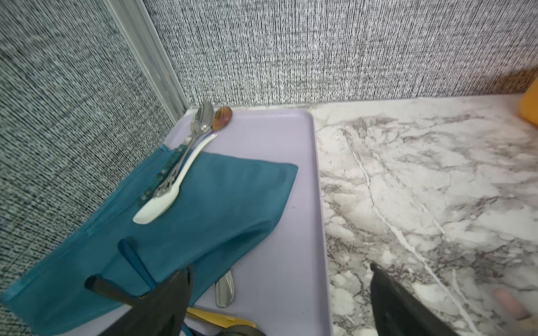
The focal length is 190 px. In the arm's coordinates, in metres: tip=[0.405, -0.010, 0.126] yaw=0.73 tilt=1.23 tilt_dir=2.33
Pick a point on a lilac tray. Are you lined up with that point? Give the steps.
Lilac tray: at (291, 262)
Where the gripper would land if lowered vertically: (283, 315)
Offset right in the image ≈ 0.010 m
Offset up in the image ≈ 0.044 m
Image right, in the arm's axes = (cos(yaw), sin(yaw)) = (cos(0.73), sin(0.73)) = (0.745, 0.667)
Image up, in the arm's axes = (-sin(yaw), cos(yaw)) = (-0.667, 0.745)
Move = offset right * image right + offset up * image up = 0.010 * (0.745, 0.667) + 0.044 * (-0.667, 0.745) = (-0.022, 0.039) m
New position = tip + move = (0.405, -0.010) + (-0.022, 0.039) = (0.383, 0.029) m
Distance to move = sqrt((-0.022)^2 + 0.039^2) = 0.045 m
Lined up (within 0.02 m)? 0.045 >= 0.02, so no
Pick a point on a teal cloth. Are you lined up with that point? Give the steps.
Teal cloth: at (218, 204)
Where the gripper would land if lowered vertically: (283, 315)
Offset right in the image ≈ -0.082 m
Offset up in the image ≈ 0.112 m
Image right, in the arm's axes = (cos(yaw), sin(yaw)) = (cos(0.73), sin(0.73)) = (0.745, 0.667)
Image up, in the arm's axes = (-sin(yaw), cos(yaw)) = (-0.667, 0.745)
Move = offset right * image right + offset up * image up = -0.082 * (0.745, 0.667) + 0.112 * (-0.667, 0.745) = (-0.136, 0.029) m
New position = tip + move = (0.405, -0.010) + (-0.136, 0.029) = (0.269, 0.019) m
Distance to move = sqrt((-0.136)^2 + 0.029^2) = 0.139 m
Lined up (within 0.02 m)? 0.139 >= 0.02, so no
